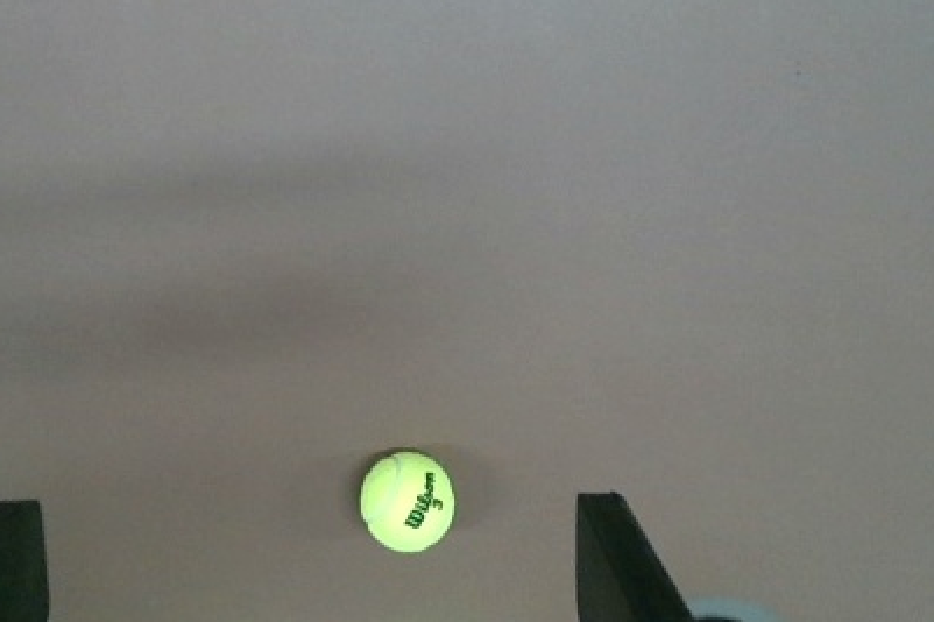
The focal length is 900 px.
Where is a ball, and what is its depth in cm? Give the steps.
Location: (404, 502)
Endpoints: (406, 450), (406, 553)
Apparent size = 553 - 450 = 103 px
Physical size: about 7.0 cm
Depth = focal length * physical size / apparent size = 900 * 7.0 / 103 = 61.2 cm
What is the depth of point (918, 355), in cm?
66.4
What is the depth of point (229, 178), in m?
0.647
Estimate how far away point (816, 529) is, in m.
0.690
